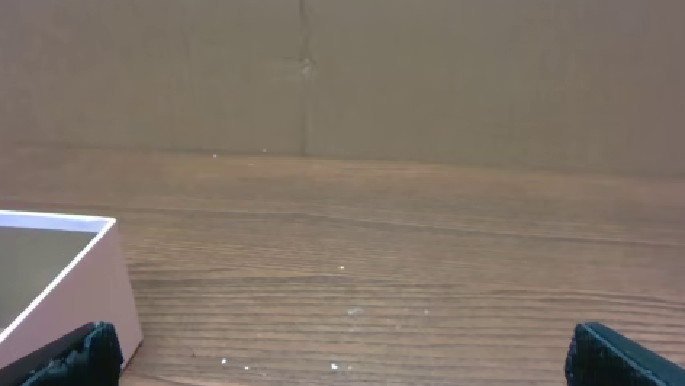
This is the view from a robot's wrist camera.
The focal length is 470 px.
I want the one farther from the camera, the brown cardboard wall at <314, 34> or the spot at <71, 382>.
The brown cardboard wall at <314, 34>.
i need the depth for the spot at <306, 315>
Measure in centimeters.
36.9 cm.
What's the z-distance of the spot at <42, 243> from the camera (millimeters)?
304 mm.
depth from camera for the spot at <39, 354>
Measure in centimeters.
7.7 cm.
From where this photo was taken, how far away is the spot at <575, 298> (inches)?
15.4 in.
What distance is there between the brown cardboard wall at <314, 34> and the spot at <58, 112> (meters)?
0.374 m.
